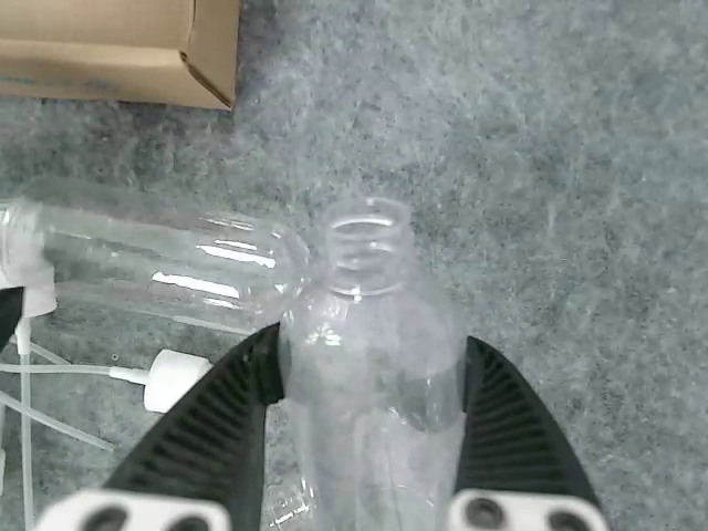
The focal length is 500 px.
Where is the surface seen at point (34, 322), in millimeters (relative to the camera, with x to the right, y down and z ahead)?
(-133, 23, 201)

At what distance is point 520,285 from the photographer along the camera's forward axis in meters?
0.202

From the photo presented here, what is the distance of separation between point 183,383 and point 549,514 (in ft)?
0.486

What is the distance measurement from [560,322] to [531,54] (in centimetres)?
10.7

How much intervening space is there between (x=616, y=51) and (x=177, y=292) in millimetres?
199

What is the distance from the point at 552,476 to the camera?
83 millimetres

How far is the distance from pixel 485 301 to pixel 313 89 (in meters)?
0.109

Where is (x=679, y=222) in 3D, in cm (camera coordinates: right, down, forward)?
(12.7, -1.7, 20.2)

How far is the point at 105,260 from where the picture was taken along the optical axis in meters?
0.197

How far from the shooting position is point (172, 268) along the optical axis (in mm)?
197

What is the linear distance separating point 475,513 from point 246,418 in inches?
1.90

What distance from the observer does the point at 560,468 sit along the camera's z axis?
0.278 ft

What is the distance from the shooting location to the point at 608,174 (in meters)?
0.200

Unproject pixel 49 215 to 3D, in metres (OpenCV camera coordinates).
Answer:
(-0.124, -0.020, 0.197)

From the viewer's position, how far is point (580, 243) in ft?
0.659

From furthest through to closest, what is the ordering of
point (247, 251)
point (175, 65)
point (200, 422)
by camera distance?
point (247, 251) → point (175, 65) → point (200, 422)

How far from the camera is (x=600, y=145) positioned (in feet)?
0.655

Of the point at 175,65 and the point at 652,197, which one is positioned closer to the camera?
the point at 175,65

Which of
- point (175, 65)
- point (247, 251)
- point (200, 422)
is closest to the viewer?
point (200, 422)

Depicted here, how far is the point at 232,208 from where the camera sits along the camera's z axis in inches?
7.85

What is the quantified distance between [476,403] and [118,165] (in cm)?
16.8

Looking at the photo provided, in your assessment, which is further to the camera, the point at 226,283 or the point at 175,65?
the point at 226,283

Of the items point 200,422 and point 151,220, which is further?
point 151,220
